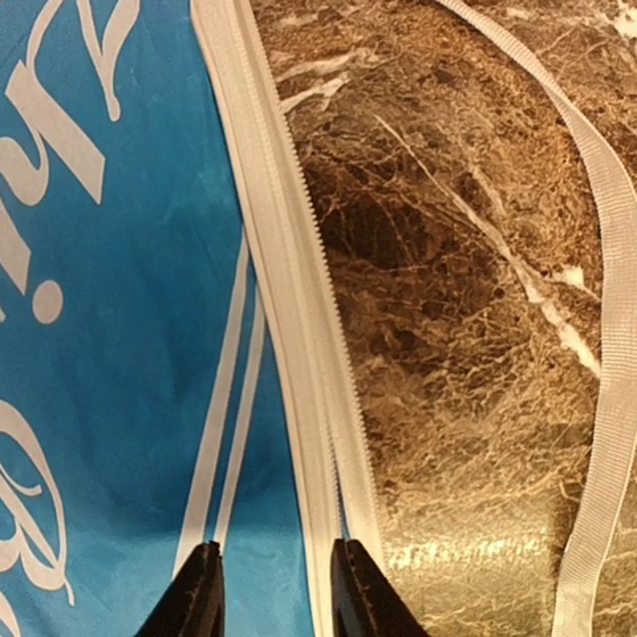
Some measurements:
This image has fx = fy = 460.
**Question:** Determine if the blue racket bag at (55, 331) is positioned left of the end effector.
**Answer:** Yep

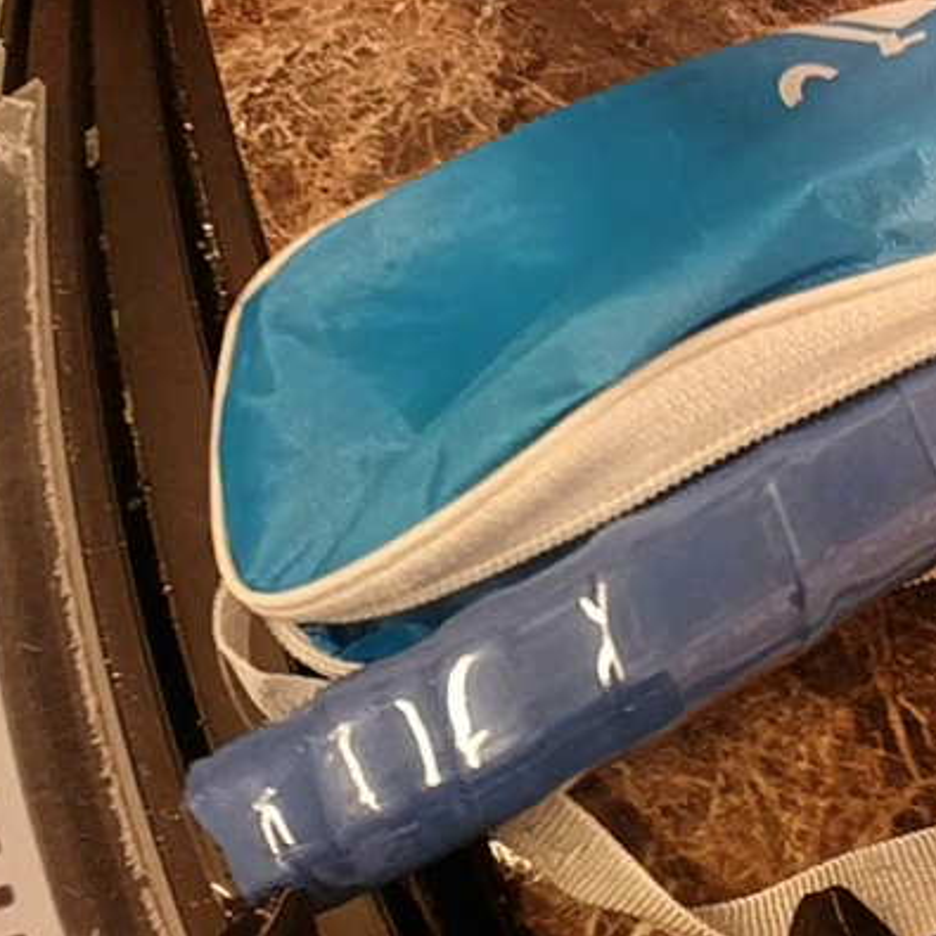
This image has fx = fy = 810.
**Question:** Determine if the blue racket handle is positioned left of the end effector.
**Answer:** Nope

